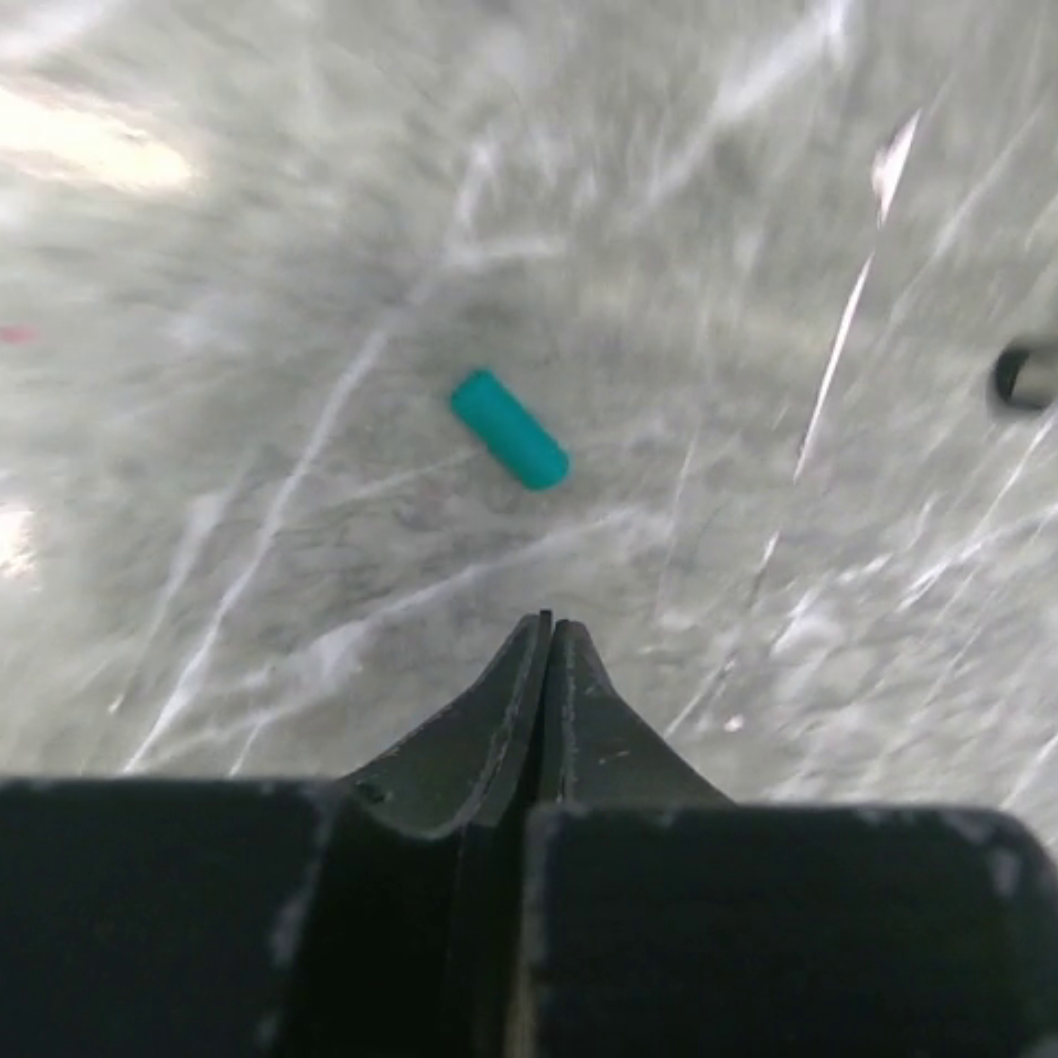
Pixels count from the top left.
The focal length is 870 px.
[INFO] the teal pen cap width across: 0.013 m.
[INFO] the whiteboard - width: Can't see any whiteboard.
